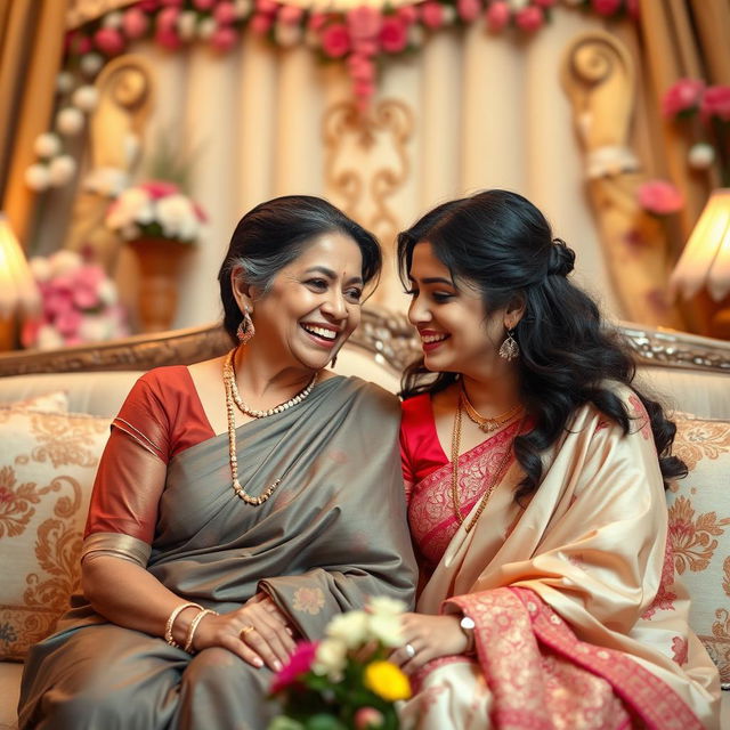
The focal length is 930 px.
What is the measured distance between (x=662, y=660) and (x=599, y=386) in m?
0.60

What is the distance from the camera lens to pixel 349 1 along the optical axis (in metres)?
3.87

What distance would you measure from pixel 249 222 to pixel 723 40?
6.86 ft

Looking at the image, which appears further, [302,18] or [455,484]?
[302,18]

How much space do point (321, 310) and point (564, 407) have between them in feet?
1.92

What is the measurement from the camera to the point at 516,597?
1778 millimetres

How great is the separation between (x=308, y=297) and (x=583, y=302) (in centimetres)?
65

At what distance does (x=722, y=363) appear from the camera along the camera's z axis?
9.27 ft

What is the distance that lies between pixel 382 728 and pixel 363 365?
1.64 m

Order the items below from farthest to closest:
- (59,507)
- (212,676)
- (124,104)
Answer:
(124,104)
(59,507)
(212,676)

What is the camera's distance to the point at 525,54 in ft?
12.4

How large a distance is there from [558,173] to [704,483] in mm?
1737

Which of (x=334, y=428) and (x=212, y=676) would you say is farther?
(x=334, y=428)

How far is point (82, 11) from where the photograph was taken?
13.6ft

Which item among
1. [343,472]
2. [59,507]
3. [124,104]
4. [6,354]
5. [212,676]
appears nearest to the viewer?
[212,676]

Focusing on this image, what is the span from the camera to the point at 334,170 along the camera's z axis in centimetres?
392

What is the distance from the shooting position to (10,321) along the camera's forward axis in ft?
13.0

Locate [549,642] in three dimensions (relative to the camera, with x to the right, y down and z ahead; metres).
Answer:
(0.34, 0.51, 1.72)

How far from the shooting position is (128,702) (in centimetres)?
164

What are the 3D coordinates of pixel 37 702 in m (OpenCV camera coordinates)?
(-0.63, 0.64, 1.77)

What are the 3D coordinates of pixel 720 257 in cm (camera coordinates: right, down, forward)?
(116, -35, 303)

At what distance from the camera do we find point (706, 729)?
1712 millimetres

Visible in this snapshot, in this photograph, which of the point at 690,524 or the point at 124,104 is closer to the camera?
the point at 690,524
